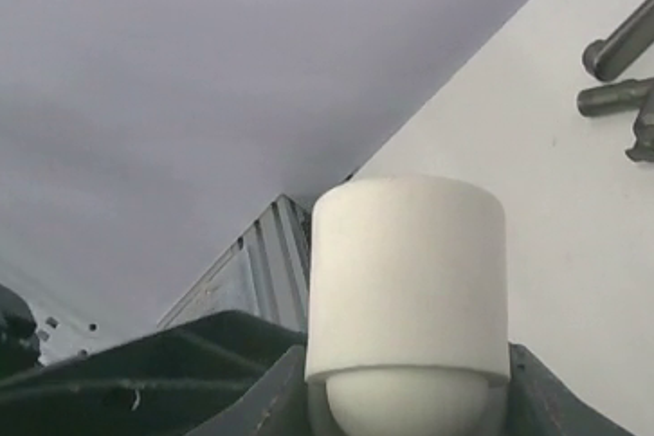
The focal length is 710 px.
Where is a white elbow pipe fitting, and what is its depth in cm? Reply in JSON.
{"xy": [406, 366], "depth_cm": 10.1}
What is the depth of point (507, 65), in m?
0.611
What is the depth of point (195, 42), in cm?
64.7
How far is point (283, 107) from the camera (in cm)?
71.4
